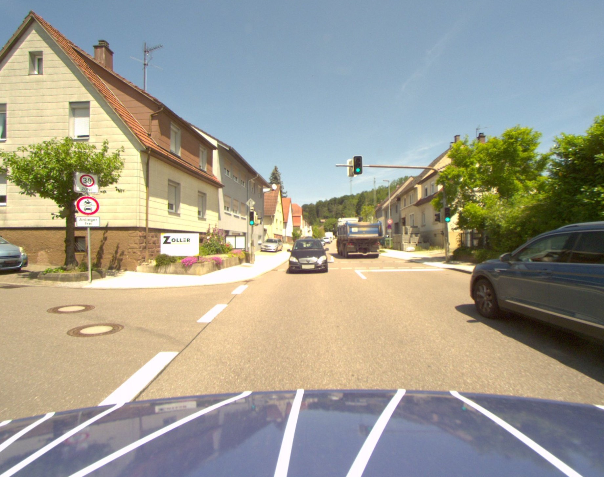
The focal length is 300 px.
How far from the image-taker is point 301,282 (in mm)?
11283

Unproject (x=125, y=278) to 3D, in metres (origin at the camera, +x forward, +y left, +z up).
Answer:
(11.05, 6.55, -1.47)

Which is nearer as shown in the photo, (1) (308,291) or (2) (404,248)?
(1) (308,291)

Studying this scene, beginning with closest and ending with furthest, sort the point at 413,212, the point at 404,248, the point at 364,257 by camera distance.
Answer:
the point at 364,257, the point at 404,248, the point at 413,212

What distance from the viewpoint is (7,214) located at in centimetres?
1222

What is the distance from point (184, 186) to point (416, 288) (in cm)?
1225

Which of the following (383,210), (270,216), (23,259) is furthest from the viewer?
(383,210)

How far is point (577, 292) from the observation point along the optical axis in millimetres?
3453

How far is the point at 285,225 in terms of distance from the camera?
183 feet

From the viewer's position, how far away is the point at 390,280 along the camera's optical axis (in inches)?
438

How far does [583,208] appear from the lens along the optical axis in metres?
8.13

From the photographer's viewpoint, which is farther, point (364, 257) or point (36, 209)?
point (364, 257)

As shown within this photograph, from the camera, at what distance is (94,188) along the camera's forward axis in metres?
9.10

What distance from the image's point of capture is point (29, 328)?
5294 mm

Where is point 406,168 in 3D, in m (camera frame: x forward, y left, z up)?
(16.91, -5.85, 3.96)

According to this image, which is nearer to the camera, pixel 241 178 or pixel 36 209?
pixel 36 209

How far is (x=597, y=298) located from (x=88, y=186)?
449 inches

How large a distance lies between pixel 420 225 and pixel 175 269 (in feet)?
97.2

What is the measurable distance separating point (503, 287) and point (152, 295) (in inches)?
328

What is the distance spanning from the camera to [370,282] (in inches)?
428

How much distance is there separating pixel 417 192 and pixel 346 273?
25.8 metres

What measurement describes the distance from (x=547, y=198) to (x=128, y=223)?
15541mm

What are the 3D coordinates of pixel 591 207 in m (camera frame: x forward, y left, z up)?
(7.50, -7.21, 0.78)
